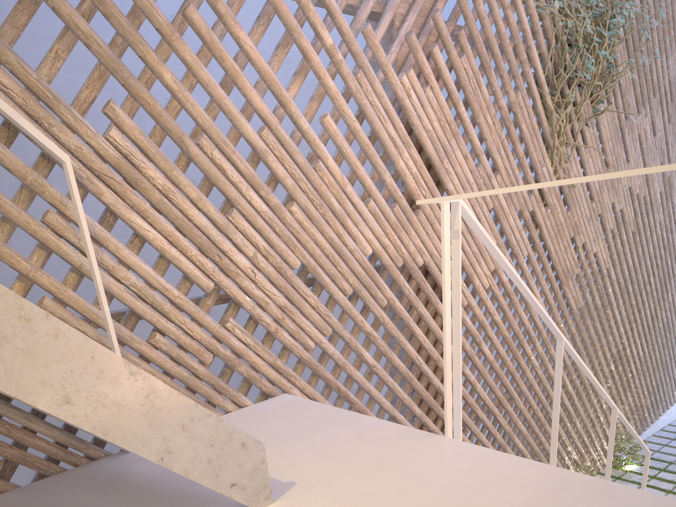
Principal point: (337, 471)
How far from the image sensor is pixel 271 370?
1.63 metres

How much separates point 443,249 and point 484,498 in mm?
501

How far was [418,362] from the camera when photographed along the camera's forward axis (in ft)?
7.02

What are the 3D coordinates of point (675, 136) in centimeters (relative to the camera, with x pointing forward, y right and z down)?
(362, 224, -223)

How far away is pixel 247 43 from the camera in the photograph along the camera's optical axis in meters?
1.35

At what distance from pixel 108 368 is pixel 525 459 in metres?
0.76

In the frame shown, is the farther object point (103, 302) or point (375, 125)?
point (375, 125)

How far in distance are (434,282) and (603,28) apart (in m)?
1.66

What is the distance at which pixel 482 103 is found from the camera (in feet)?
6.79

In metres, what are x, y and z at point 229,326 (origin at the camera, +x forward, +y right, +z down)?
(1.49, -0.30, -0.40)

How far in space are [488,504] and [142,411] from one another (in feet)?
1.86

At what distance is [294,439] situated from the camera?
1.30 meters

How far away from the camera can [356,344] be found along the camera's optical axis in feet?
6.10

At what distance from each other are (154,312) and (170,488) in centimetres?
49

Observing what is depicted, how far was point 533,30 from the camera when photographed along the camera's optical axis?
7.33 feet

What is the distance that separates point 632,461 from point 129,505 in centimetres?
409

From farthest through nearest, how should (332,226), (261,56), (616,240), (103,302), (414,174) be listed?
(616,240), (414,174), (332,226), (261,56), (103,302)

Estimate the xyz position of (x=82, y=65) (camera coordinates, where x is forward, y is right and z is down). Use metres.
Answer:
(2.47, -1.16, -1.85)

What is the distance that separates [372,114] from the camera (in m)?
1.69

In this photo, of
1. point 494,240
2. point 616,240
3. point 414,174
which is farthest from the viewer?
point 616,240

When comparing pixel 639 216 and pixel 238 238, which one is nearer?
pixel 238 238

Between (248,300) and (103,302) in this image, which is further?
(248,300)

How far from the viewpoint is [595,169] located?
9.49 feet
